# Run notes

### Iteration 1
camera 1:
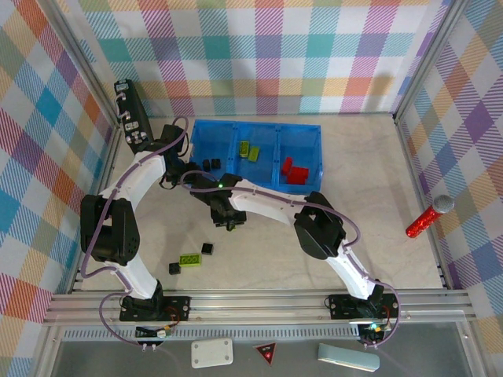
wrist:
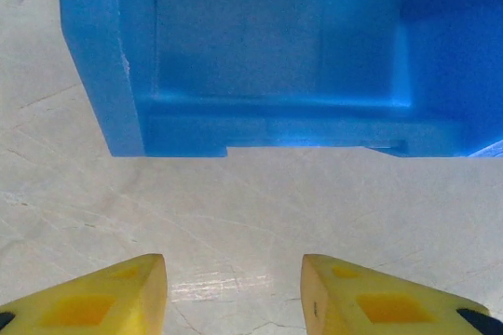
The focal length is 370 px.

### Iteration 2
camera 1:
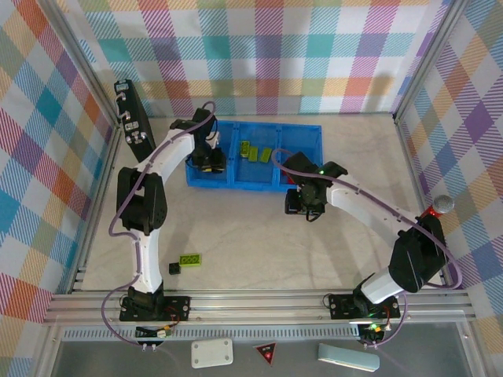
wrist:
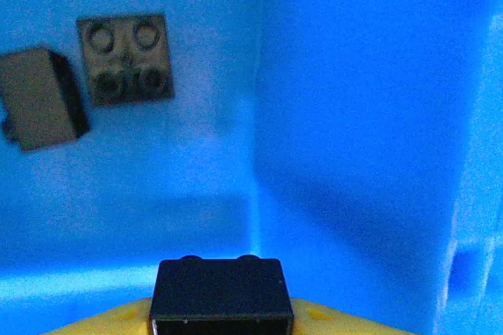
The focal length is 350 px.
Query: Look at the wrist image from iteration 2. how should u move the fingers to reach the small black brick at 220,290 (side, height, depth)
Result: 0 mm to the left, 15 mm up and 7 mm back
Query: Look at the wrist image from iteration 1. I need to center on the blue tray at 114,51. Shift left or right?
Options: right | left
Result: left
